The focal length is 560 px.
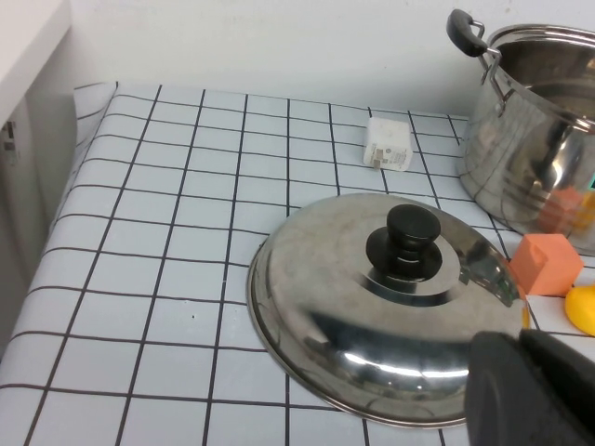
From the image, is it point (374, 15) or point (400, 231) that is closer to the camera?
point (400, 231)

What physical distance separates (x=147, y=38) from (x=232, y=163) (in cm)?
20.9

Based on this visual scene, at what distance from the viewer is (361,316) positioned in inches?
13.54

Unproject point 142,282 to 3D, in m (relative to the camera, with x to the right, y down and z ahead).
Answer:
(-0.107, 0.036, 0.399)

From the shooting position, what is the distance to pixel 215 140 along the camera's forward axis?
1.846 feet

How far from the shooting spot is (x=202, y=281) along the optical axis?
407mm

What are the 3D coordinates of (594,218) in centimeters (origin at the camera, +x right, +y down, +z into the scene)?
(25.0, -1.0, 47.1)

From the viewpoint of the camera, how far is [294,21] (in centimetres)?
62.6

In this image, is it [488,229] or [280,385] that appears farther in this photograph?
[488,229]

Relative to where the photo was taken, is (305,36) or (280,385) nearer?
(280,385)

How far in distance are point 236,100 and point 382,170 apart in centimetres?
19.2

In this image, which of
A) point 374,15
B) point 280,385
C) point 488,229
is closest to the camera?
point 280,385

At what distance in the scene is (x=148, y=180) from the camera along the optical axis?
19.55 inches

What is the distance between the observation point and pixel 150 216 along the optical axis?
1.505 feet

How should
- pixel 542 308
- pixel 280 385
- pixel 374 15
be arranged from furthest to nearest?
pixel 374 15 > pixel 542 308 > pixel 280 385

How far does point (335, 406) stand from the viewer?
340mm

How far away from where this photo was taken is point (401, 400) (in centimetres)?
33.3

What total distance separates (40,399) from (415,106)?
1.765ft

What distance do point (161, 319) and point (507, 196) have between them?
0.322 m

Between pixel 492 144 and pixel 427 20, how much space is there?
0.201m

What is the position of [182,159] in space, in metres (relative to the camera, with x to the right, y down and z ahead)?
(-0.105, -0.068, 0.530)

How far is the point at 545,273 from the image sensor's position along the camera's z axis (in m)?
0.428

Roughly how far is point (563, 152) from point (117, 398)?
14.70 inches
